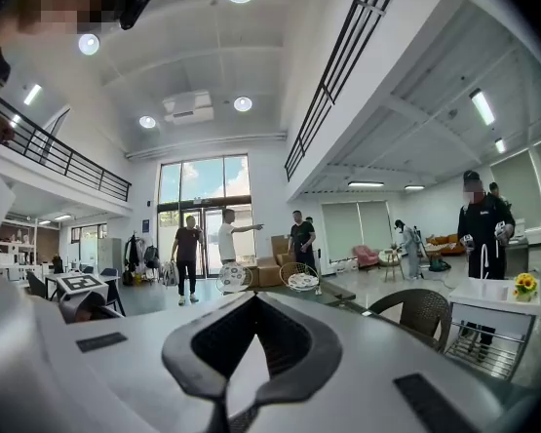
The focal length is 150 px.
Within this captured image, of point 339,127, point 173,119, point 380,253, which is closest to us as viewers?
point 339,127

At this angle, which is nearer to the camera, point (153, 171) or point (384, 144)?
point (384, 144)

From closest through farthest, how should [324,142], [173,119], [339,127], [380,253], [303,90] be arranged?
[339,127] < [324,142] < [303,90] < [173,119] < [380,253]

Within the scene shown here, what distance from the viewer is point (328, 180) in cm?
377.9

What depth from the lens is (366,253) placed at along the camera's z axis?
4150 millimetres

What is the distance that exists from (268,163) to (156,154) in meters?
3.975

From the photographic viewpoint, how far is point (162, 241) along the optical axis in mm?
4029

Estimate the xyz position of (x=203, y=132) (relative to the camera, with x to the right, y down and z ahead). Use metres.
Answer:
(-2.186, -2.821, 4.231)

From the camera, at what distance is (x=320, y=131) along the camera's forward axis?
7.424 ft

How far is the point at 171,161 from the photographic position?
4.346m

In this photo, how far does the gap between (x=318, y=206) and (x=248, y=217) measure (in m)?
2.262

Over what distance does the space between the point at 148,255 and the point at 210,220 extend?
6.802 feet

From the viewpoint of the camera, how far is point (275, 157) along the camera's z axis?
4770mm

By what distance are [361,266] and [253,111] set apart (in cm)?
589.7

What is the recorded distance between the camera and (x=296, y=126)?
348.0 centimetres

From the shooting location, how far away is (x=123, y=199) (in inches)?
140.96

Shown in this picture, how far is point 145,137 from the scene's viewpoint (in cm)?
391.6

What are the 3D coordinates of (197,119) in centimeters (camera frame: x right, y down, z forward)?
(-218.3, -299.5, 374.1)

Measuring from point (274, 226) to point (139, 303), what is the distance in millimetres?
3830

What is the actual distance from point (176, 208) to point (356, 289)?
542.1 cm

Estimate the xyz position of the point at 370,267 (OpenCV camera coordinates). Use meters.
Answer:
(3.178, 1.581, 4.072)

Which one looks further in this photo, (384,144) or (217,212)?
(217,212)

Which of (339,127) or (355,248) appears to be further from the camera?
(355,248)
